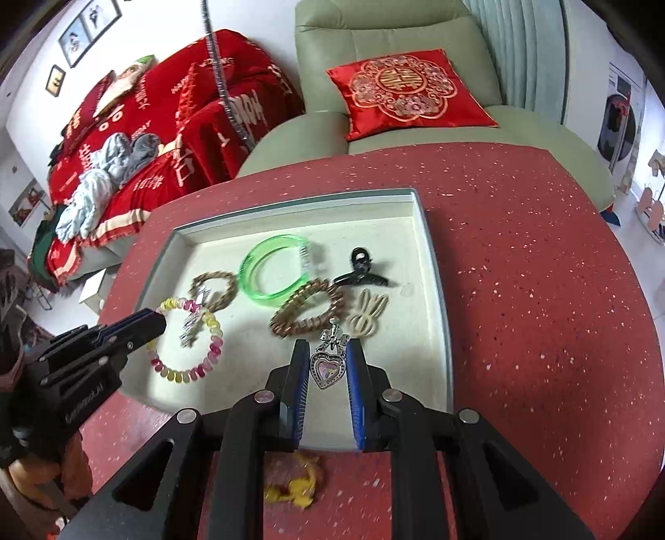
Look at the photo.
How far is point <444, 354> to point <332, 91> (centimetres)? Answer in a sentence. The direct distance between point <444, 354> and point <332, 91> works out to 92.7 cm.
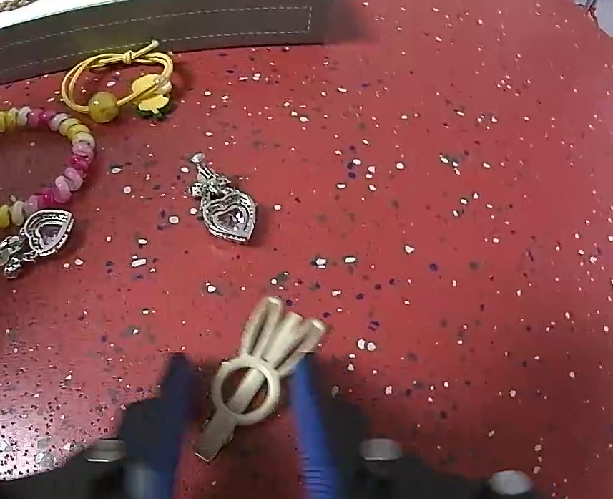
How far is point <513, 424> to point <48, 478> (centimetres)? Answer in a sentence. The direct distance between point <513, 424> and point <48, 478> works out to 13.7 cm.
